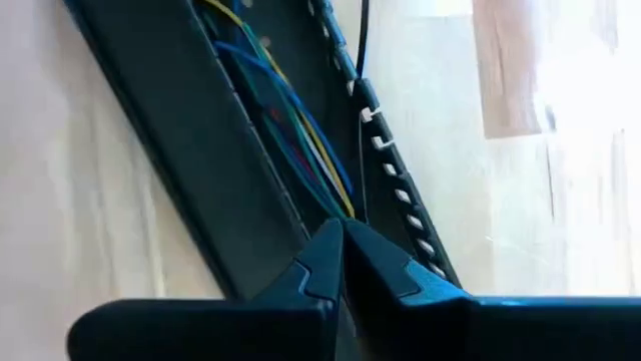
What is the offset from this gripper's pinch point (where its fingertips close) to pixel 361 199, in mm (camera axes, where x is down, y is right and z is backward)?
(-9, 12, -67)

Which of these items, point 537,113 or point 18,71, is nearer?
point 18,71

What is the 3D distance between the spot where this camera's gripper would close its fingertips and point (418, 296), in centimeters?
5.1

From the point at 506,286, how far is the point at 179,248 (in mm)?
186

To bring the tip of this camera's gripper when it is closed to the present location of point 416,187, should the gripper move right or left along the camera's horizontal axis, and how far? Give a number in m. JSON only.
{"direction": "right", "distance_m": 0.041}

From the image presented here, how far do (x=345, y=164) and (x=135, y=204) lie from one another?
10.8cm

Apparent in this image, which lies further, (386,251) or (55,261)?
(55,261)

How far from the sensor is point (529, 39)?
0.185m

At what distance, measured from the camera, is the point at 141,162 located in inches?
6.32

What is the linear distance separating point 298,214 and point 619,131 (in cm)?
20.1

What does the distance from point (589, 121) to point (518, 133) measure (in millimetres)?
48

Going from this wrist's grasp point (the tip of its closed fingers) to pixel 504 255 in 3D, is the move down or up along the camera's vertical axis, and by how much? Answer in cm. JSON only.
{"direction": "down", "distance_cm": 2.5}

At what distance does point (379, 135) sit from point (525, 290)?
0.130 m

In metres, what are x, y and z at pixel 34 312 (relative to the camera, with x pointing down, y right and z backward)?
(0.064, -0.139, -0.157)

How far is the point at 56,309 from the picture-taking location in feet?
0.519

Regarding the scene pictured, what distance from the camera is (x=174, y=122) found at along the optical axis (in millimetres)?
160

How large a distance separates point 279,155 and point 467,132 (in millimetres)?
106

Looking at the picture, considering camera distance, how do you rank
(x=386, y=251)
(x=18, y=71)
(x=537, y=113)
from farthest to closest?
(x=537, y=113), (x=18, y=71), (x=386, y=251)

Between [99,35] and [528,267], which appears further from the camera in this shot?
[528,267]

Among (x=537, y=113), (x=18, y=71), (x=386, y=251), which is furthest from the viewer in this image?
(x=537, y=113)

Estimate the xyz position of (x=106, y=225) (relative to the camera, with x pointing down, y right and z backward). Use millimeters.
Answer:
(22, -106, -159)

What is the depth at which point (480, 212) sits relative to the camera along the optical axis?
0.186 m

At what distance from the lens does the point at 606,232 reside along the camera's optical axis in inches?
7.82

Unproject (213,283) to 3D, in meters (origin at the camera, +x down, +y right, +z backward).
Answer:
(0.053, -0.055, -0.168)

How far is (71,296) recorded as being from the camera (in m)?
0.159

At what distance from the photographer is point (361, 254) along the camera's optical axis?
7.9 centimetres

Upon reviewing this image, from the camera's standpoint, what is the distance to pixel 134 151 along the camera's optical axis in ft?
0.524
